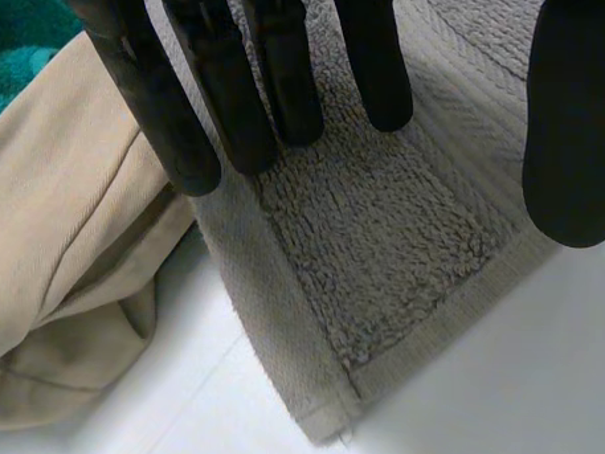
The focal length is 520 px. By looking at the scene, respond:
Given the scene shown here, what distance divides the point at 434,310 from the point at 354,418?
0.033 metres

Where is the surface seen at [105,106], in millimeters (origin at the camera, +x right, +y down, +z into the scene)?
(-61, -38, 166)

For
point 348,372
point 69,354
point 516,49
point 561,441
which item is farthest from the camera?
point 69,354

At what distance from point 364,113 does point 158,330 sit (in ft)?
0.347

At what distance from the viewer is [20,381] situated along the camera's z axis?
0.547 feet

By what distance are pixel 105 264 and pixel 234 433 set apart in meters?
0.063

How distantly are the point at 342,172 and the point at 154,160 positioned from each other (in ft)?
0.183

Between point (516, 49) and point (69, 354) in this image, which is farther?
point (69, 354)

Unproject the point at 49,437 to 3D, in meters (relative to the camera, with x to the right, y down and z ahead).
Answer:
(-0.092, 0.077, 0.200)

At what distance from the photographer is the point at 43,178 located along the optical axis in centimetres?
16.3

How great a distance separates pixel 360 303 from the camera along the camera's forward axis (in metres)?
0.135

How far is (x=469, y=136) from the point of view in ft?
0.472

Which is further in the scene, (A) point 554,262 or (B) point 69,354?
(B) point 69,354

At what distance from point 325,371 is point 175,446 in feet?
0.199

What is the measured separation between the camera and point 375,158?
0.503 ft

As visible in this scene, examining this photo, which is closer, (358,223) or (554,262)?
(554,262)

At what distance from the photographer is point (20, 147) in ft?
0.551

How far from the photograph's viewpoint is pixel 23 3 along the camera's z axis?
290 millimetres

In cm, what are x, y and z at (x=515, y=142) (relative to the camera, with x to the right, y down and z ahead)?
(5.9, -2.3, 13.8)

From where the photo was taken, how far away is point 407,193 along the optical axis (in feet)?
0.474

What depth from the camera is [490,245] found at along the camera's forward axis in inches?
5.00

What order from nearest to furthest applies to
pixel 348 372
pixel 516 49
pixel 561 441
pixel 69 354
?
pixel 561 441 → pixel 348 372 → pixel 516 49 → pixel 69 354
